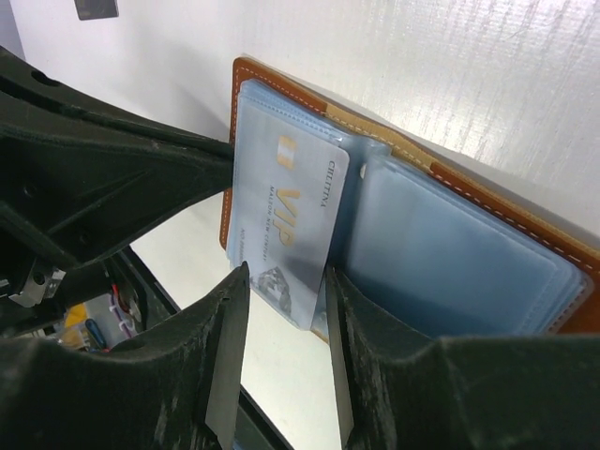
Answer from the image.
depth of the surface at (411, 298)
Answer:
11.3cm
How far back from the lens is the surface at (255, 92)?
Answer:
14.1cm
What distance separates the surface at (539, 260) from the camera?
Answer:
8.2cm
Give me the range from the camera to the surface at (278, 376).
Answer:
22.2cm
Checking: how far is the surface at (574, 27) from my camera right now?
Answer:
7.5cm
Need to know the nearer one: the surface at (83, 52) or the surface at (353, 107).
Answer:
the surface at (353, 107)
